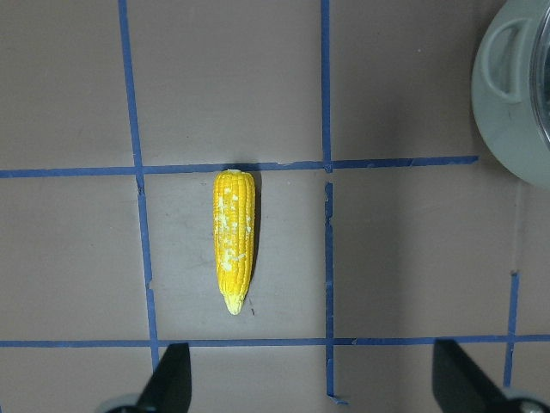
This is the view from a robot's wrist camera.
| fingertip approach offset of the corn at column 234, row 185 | 11.9 inches |
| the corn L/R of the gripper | left |
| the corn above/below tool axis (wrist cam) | 1.9 inches up |
